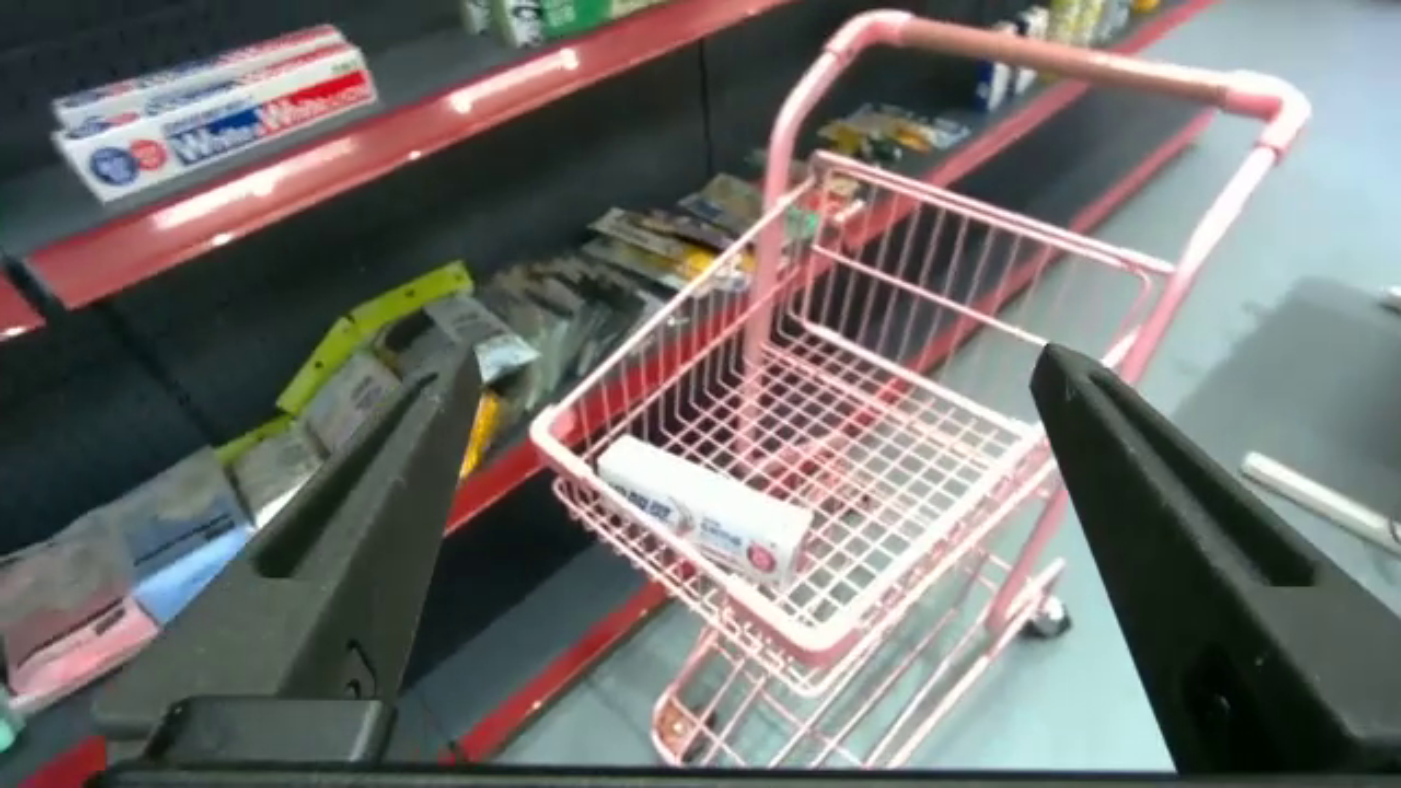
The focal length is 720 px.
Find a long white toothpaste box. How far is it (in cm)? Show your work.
Position in the image: (740, 526)
Opposite edges: (598, 469), (801, 553)
Apparent size = √((801 − 598)² + (553 − 469)²) = 220 px
Physical size ≈ 19.4 cm
Depth = focal length × physical size ÷ apparent size = 720 × 19.4 ÷ 220 = 63.5 cm
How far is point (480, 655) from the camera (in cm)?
113.7
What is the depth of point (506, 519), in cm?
113.6
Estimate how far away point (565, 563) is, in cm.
124.4
